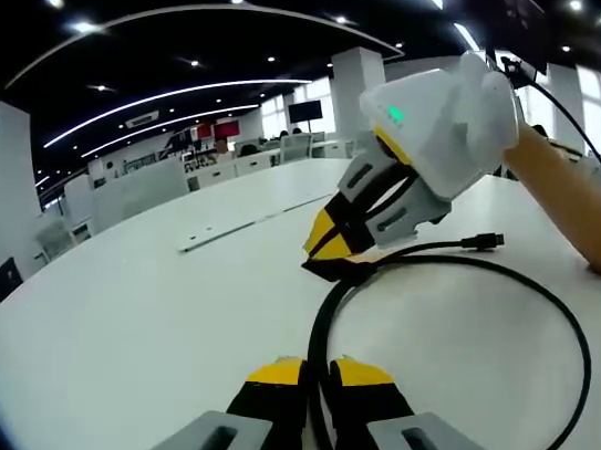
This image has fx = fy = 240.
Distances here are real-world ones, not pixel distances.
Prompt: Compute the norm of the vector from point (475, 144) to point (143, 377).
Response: 9.6 inches

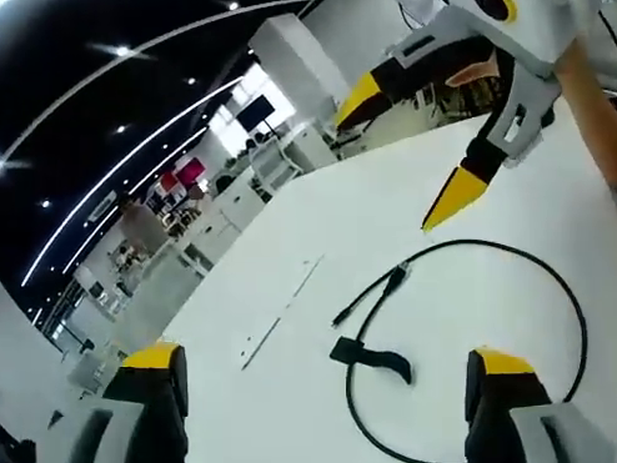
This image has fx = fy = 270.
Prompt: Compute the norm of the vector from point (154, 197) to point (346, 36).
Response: 189.7 inches

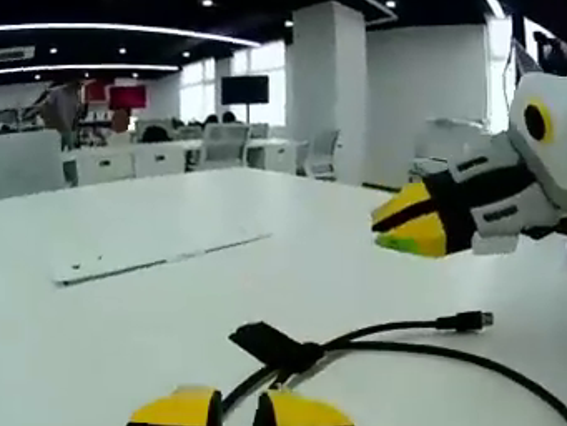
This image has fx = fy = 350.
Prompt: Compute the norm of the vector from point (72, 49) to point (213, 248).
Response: 259.1 inches

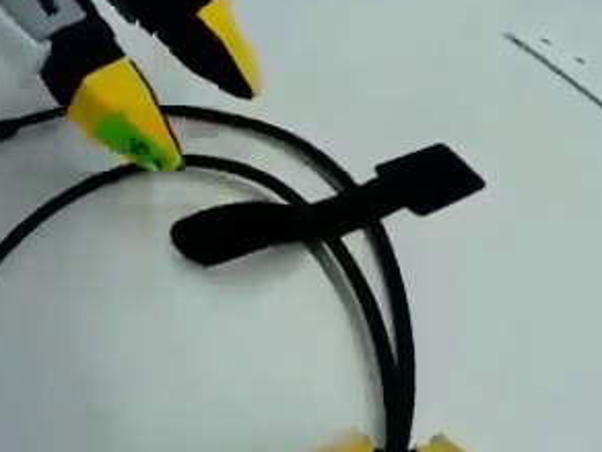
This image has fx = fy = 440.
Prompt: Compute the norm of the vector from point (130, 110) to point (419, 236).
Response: 4.7 inches

